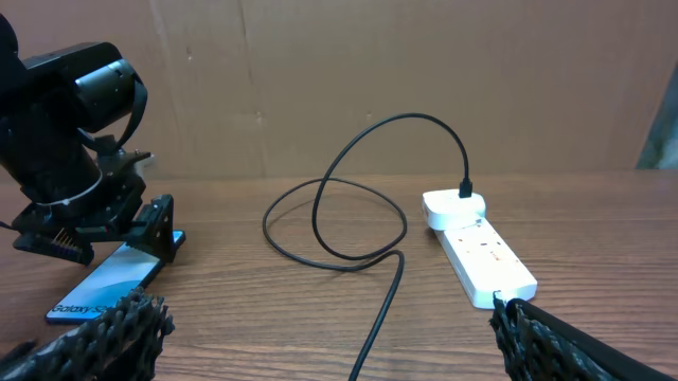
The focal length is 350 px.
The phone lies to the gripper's left.
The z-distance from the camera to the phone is 39.6 centimetres.
